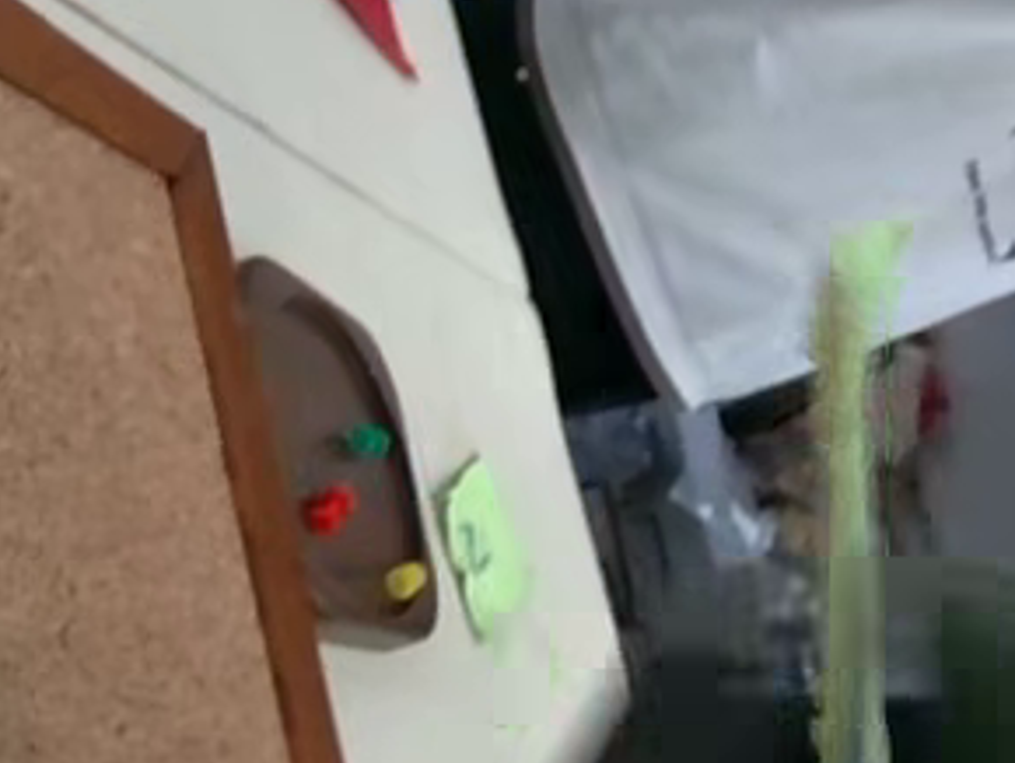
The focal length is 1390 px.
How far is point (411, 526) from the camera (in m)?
0.376
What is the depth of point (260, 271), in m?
0.315
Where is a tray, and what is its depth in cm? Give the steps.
Pixel: (330, 460)
Endpoints: (303, 285), (388, 646)
Size in the image = √((388 − 303)² + (646 − 285)²) = 371 px
Physical size ≈ 9.2 cm
Depth = focal length × physical size / size in the image = 1390 × 9.2 / 371 = 34.5 cm
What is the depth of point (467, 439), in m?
0.476
